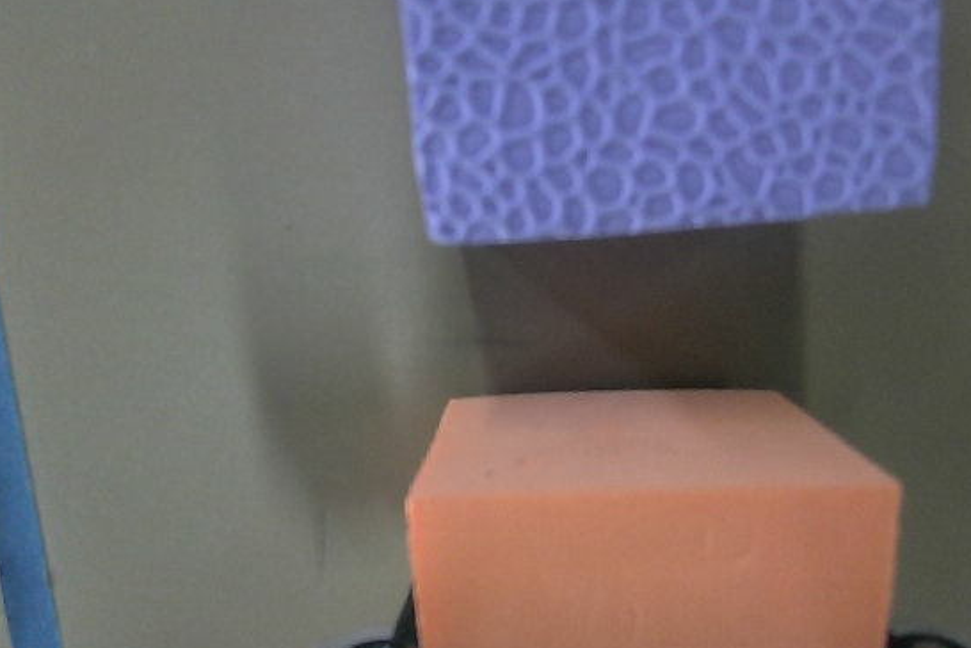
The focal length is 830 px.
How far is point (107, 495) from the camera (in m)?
0.163
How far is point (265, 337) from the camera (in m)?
0.158
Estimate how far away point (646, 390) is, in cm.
16.6
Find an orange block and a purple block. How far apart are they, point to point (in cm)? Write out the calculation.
Orange block: pixel (655, 570), depth ≈ 10.6 cm
Purple block: pixel (605, 91), depth ≈ 9.1 cm
Offset in the image plane ≈ 5.6 cm
Depth offset = 10.6 − 9.1 = 1.5 cm
Total distance = √(offset in the image plane² + depth offset²) = √(5.6² + 1.5²) = 5.8 cm
